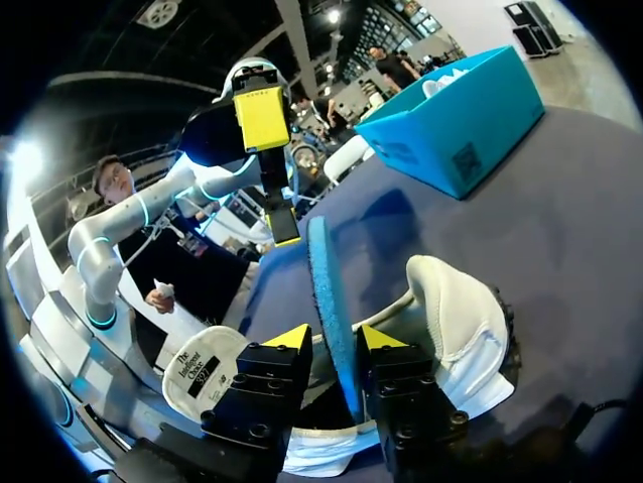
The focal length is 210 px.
From where the camera stands, is the point at (241, 323) or the point at (390, 235) closer?
point at (390, 235)
Is distance camera to the point at (312, 81) smaller than 1200 cm? Write 1 for yes and 0 for no.
1
how far behind the point at (474, 314), depth-wise, is the point at (318, 324) (centimetres)?
25.1
please estimate depth for the point at (317, 162)
(in centimetres)
317.1
Depth reading at the point at (510, 298) (centimetres)?
12.2
Distance of the point at (317, 162) relative to the point at (241, 323) (centimetres)?
297.0
